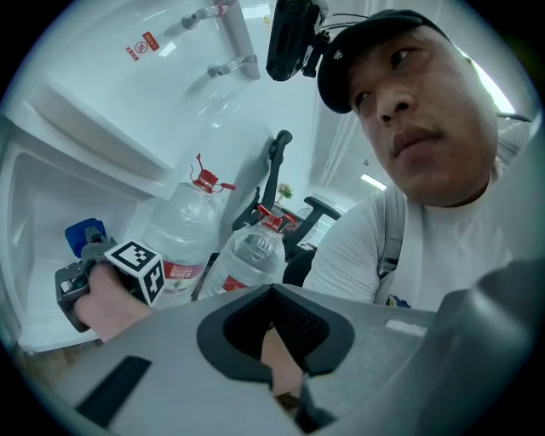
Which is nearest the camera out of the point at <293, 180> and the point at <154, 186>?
the point at <154, 186>
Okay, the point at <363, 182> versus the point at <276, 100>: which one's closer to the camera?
the point at <276, 100>
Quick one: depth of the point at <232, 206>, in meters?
0.93 metres
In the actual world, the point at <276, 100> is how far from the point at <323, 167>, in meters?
2.98 metres
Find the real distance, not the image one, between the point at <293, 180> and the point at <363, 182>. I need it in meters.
2.49 metres
